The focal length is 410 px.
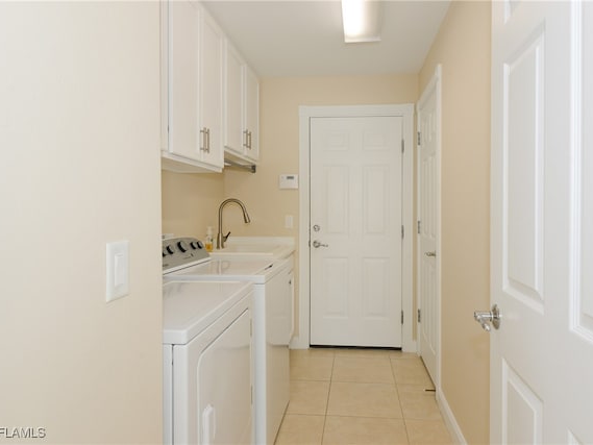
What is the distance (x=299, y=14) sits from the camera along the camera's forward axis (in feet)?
7.87

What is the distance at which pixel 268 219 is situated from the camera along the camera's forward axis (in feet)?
11.8

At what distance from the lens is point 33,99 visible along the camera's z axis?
597 mm

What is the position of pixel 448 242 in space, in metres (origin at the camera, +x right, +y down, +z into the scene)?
(0.86, 0.11, 2.29)

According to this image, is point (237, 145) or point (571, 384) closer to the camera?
point (571, 384)

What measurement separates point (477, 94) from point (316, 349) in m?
2.54

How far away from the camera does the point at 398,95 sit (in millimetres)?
3433

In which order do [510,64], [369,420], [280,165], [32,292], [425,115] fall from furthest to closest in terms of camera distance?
[280,165], [425,115], [369,420], [510,64], [32,292]

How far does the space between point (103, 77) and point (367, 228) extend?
2937 mm

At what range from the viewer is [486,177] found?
5.46ft

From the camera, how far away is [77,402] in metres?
0.70

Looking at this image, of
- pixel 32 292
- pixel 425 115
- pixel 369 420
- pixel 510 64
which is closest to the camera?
pixel 32 292

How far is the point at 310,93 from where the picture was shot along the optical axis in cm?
354

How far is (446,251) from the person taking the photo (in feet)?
7.72

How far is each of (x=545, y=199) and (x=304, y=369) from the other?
8.73ft

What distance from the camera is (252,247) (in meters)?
3.38

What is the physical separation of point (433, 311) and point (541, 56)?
229 centimetres

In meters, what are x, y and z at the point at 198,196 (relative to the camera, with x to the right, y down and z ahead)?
(-0.74, -0.20, 3.11)

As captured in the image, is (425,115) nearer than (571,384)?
No

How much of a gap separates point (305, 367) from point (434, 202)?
5.21 feet

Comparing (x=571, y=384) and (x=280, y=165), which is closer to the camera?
(x=571, y=384)

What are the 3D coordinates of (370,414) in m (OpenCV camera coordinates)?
(0.45, 1.16, 2.45)

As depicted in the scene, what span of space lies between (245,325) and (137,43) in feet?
3.71
